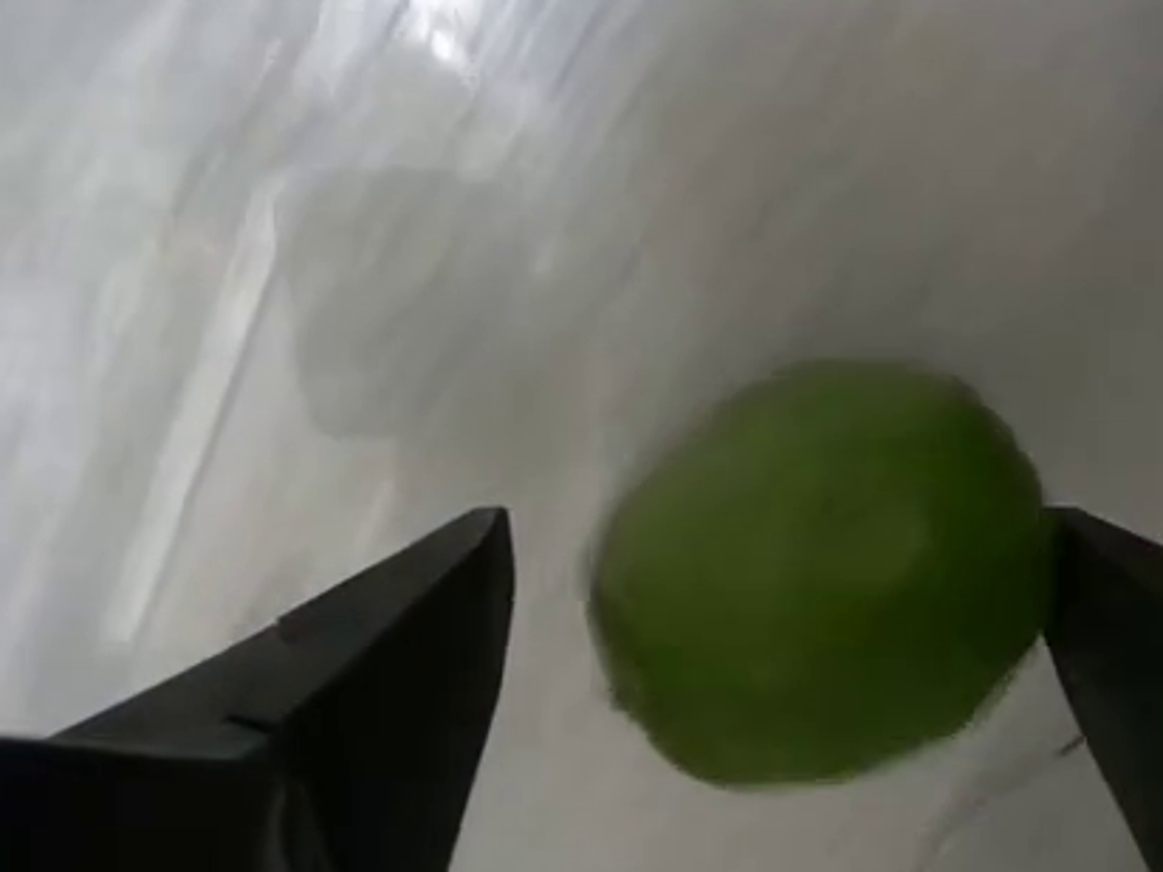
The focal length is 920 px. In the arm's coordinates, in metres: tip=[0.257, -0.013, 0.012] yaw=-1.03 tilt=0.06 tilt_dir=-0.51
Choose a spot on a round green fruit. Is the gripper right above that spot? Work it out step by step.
Round green fruit: pixel (822, 571)
Spot straight below the gripper: (774, 554)
Offset right in the image ≈ 0.004 m
Offset up in the image ≈ 0.000 m
Image right, in the arm's axes = (cos(yaw), sin(yaw)) = (cos(-1.03), sin(-1.03)) = (0.515, -0.857)
Image up, in the arm's axes = (-sin(yaw), cos(yaw)) = (0.857, 0.515)
Move = offset right × image right + offset up × image up = 0.004 × (0.515, -0.857) + 0.000 × (0.857, 0.515) = (0.002, -0.003) m
New position = tip + move = (0.257, -0.013) + (0.002, -0.003) = (0.259, -0.016) m
Length of the move = √(0.002² + (-0.003)²) = 0.004 m
Lined up (within 0.02 m)? 0.004 < 0.02, so yes
